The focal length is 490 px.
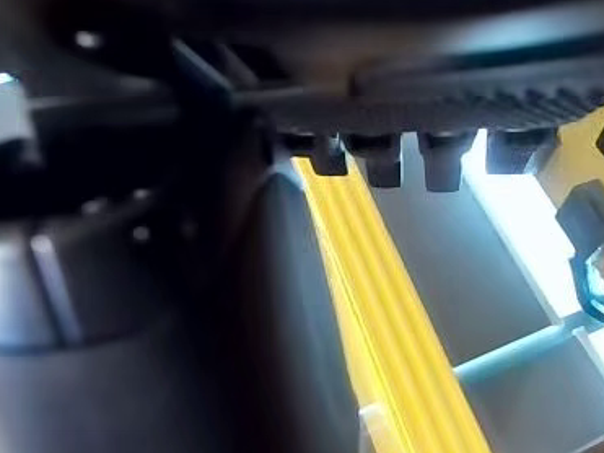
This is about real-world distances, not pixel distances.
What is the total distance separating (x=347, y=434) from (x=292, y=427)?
1.6 cm

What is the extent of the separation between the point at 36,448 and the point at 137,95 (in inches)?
1.47

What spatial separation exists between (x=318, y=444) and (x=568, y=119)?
0.183ft

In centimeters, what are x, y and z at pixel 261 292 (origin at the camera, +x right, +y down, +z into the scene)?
(-0.4, 0.7, 5.5)

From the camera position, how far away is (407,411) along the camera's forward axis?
0.31 metres

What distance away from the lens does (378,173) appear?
151 millimetres

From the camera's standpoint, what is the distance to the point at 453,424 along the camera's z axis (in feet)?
1.00

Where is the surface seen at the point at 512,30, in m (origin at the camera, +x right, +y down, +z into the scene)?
(0.023, -0.021, 0.051)

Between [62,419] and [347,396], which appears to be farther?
[347,396]

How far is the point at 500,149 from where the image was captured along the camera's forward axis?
0.12 metres

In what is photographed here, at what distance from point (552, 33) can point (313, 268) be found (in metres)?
0.04

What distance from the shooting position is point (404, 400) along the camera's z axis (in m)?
0.31

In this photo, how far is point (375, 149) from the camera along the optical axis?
131 mm

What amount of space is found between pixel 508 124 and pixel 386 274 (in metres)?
0.29

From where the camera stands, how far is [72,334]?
4.6cm

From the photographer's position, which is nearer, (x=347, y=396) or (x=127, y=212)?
(x=127, y=212)

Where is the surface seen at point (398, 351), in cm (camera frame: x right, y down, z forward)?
(6.6, 8.6, 32.7)

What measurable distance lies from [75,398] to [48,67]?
3.6cm

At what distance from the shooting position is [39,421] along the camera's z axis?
0.165ft

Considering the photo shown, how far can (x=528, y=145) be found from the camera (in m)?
0.12

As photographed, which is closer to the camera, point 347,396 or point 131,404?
point 131,404
